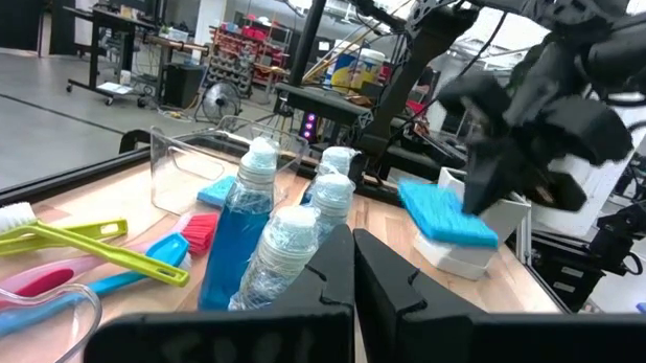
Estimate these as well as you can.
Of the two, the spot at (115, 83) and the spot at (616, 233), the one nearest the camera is the spot at (616, 233).
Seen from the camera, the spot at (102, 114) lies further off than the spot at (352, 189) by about two hundred seventy-seven centimetres.
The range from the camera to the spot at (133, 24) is three hundred thirty-nine centimetres.
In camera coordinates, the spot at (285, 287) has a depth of eighteen centimetres.
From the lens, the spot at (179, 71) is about three hundred fifty-two centimetres away.
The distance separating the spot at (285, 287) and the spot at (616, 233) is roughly eighty-three centimetres.
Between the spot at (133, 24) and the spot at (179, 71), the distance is sixty-one centimetres.
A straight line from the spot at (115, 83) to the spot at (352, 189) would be four hundred eighteen centimetres long.
